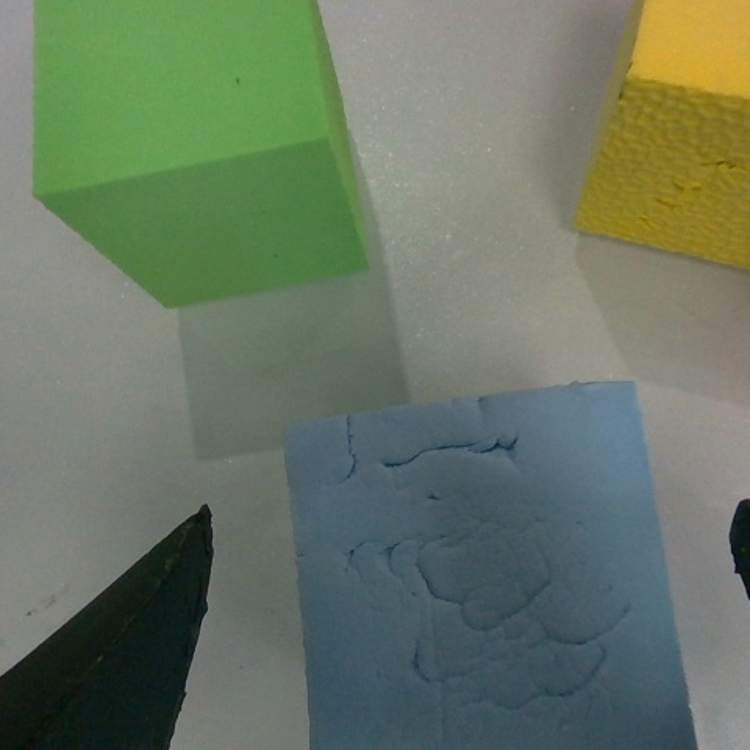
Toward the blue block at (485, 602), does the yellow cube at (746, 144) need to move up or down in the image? down
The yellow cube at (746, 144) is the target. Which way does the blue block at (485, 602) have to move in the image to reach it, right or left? right
